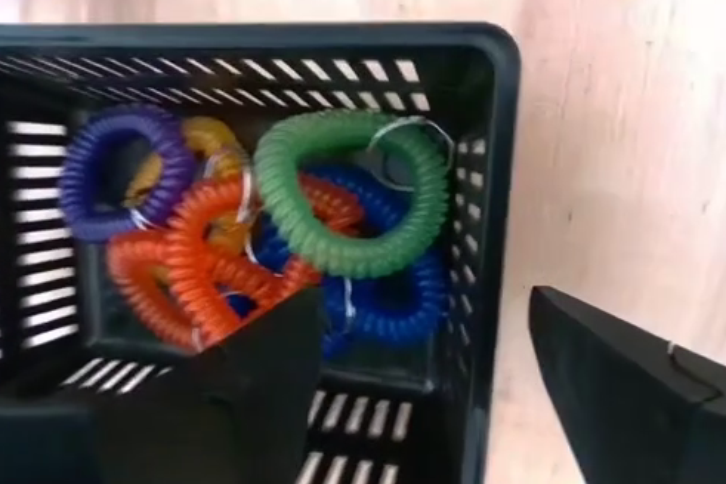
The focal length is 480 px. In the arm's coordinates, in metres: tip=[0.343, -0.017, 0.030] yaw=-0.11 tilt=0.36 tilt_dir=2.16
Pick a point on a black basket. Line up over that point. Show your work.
Black basket: at (25, 333)
Spot straight below the gripper: (446, 286)
Error right in the image ≈ -0.140 m
Error up in the image ≈ -0.019 m
Image right, in the arm's axes = (cos(yaw), sin(yaw)) = (cos(-0.11), sin(-0.11)) = (0.994, -0.110)
Image up, in the arm's axes = (-sin(yaw), cos(yaw)) = (0.110, 0.994)
Move = error right × image right + error up × image up = -0.140 × (0.994, -0.110) + (-0.019) × (0.110, 0.994) = (-0.141, -0.003) m
New position = tip + move = (0.343, -0.017) + (-0.141, -0.003) = (0.202, -0.020) m
Length of the move = √((-0.141)² + (-0.003)²) = 0.141 m
Lined up already (within 0.02 m)? 0.141 ≥ 0.02, so no
